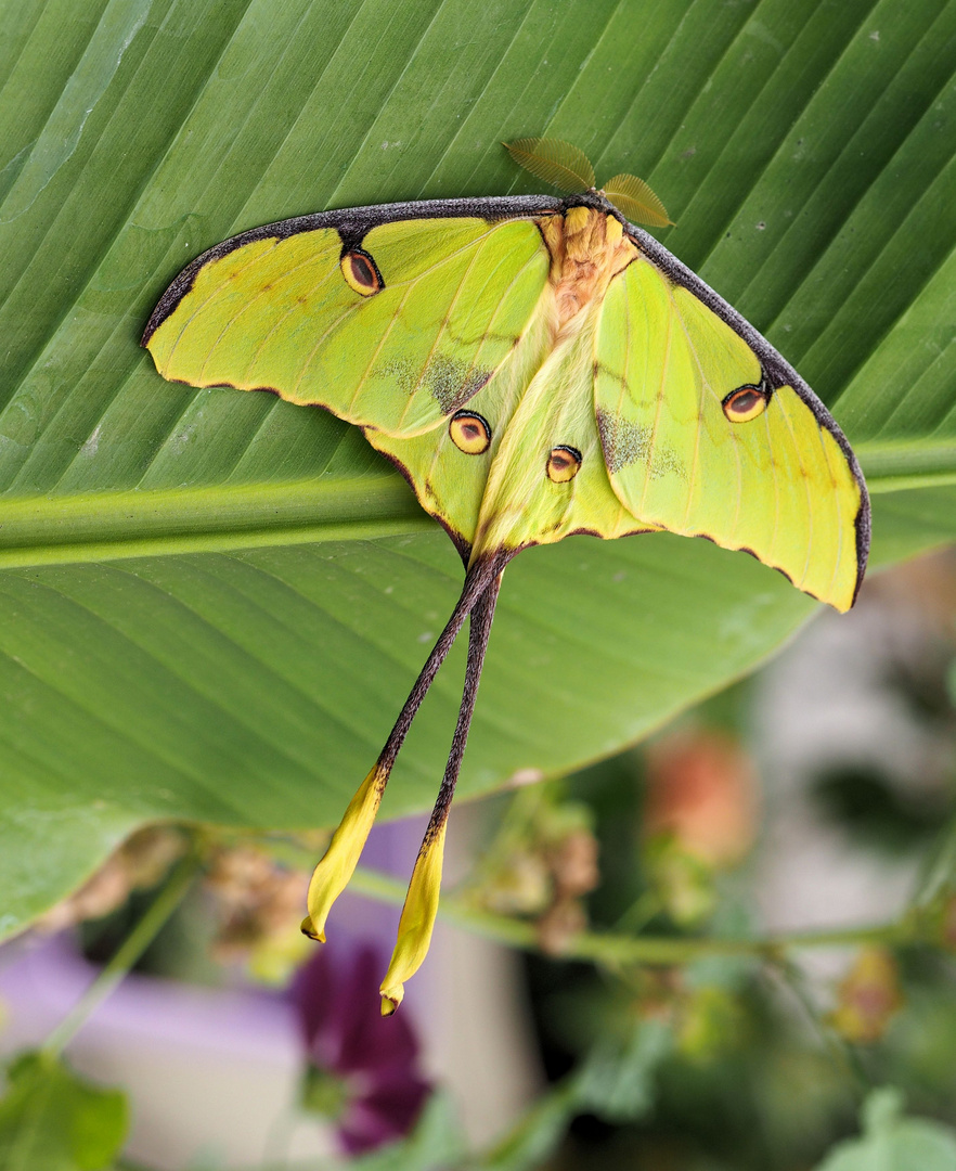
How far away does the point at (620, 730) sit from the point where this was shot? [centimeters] About 25.0 cm.
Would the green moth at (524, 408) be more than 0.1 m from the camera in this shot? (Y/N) Y.
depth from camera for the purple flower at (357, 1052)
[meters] About 0.295 m.
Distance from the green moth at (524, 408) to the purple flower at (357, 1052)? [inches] About 6.4 in.
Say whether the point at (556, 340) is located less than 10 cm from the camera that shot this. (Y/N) N.
